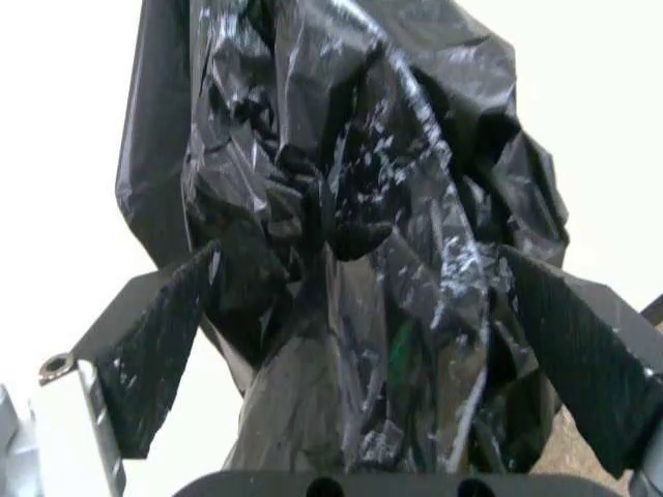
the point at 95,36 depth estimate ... 8.4 inches
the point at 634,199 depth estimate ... 18.6 inches
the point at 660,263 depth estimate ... 22.0 inches
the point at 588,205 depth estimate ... 17.5 inches
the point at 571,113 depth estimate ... 14.9 inches
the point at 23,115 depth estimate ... 8.5 inches
